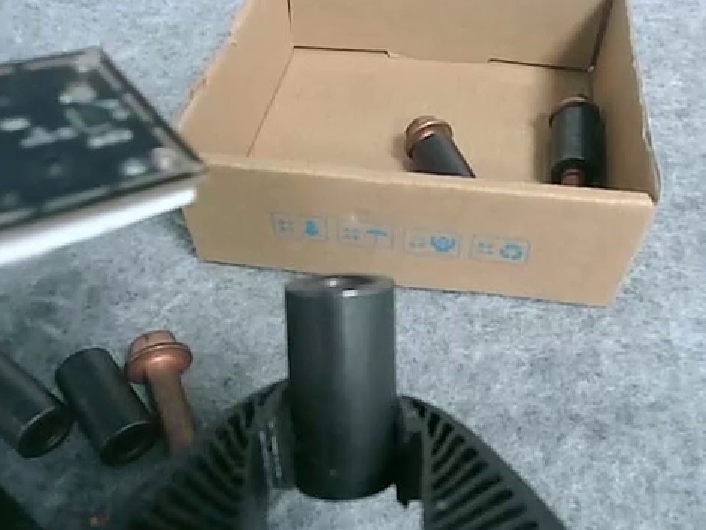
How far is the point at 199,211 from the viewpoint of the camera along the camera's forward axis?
0.229m

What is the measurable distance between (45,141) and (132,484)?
0.120 meters

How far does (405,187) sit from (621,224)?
0.066m

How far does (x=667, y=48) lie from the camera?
0.338 metres

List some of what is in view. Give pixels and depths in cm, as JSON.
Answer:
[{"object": "upright sleeve", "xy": [339, 357], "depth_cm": 11.2}, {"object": "cardboard box", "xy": [412, 239], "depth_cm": 22.1}]

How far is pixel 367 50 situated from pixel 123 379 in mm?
207

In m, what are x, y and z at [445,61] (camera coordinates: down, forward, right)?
(-0.100, 0.332, 0.046)

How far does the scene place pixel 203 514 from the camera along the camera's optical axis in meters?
0.090

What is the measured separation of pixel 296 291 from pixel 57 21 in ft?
1.075

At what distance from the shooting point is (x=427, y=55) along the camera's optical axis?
1.089 ft

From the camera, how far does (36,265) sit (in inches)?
10.00

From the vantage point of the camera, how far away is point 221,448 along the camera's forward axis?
102 mm

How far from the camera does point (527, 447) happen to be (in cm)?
19.7

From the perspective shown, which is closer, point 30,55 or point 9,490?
point 9,490

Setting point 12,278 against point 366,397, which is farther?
point 12,278

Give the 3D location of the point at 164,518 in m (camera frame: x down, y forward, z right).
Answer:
(0.033, 0.088, -0.024)

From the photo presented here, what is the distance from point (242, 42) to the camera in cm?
27.3

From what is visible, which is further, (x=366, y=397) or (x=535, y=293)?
(x=535, y=293)
